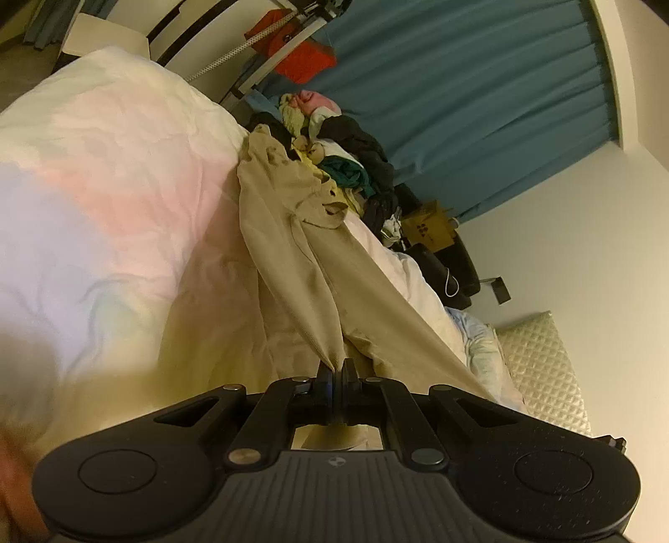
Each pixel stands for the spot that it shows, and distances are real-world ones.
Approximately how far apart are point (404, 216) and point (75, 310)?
6.693ft

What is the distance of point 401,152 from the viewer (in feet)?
5.555

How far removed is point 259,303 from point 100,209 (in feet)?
0.790

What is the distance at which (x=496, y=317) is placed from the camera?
1751 mm

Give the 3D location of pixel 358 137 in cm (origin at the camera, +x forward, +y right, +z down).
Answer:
(125.6, 9.1, -66.5)

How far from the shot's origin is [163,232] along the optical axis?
0.345m

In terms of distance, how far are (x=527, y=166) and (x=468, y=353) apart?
1507mm

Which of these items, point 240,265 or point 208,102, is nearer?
point 240,265

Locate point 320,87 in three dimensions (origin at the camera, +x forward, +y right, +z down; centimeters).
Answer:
(138.5, -9.0, -105.4)

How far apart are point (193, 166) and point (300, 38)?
0.730 meters

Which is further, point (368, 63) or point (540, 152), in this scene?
point (540, 152)

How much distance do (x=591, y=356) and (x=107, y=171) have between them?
6.656ft

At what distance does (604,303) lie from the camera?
52.06 inches

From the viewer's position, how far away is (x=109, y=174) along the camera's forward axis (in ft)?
0.946

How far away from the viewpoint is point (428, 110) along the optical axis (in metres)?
1.516

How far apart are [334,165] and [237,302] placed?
3.521ft

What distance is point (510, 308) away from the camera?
171.5 cm

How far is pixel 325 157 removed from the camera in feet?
4.169

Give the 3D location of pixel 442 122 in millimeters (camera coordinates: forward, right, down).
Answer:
(1545, 605, -961)

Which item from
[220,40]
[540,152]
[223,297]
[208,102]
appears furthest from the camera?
[540,152]

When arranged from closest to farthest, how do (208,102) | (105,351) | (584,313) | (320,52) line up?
1. (105,351)
2. (208,102)
3. (320,52)
4. (584,313)

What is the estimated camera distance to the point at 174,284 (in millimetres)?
332

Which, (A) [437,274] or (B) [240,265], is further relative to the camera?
(A) [437,274]
